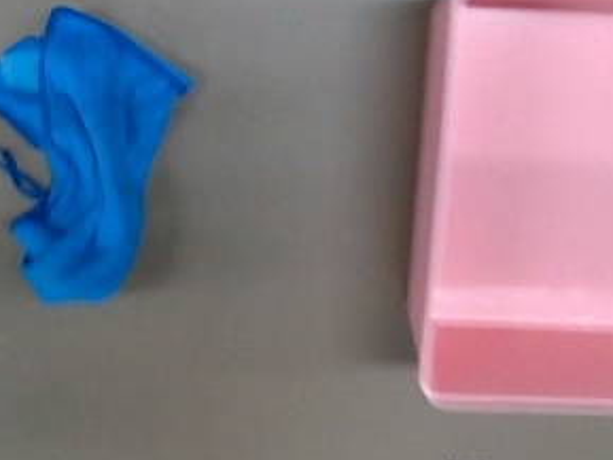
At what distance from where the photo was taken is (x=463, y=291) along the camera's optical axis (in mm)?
576

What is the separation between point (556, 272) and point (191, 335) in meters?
0.26

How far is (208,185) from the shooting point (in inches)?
21.67

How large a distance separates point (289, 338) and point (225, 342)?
45 mm

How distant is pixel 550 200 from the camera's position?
55.7cm

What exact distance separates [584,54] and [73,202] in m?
0.34

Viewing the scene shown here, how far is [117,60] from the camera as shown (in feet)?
1.67

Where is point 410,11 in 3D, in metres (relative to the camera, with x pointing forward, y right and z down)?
(0.521, 0.066, -0.140)

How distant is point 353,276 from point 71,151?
0.21m

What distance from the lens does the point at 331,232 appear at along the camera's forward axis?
1.843 ft

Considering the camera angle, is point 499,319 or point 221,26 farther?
point 499,319

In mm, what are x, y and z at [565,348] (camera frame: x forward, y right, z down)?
(553, 169, 77)

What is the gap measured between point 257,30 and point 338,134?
0.09 meters

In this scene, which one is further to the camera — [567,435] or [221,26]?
[567,435]

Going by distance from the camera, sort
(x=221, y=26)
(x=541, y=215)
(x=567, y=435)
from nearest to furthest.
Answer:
(x=221, y=26) → (x=541, y=215) → (x=567, y=435)

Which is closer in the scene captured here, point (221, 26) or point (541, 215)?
point (221, 26)

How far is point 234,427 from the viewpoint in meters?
0.60

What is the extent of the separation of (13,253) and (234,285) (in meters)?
0.15

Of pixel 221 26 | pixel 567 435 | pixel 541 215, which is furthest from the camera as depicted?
pixel 567 435

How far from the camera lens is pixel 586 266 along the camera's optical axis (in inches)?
22.52

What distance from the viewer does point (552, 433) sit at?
611mm

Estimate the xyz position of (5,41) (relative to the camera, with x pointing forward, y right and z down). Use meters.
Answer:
(0.517, -0.196, -0.123)

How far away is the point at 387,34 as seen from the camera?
524mm
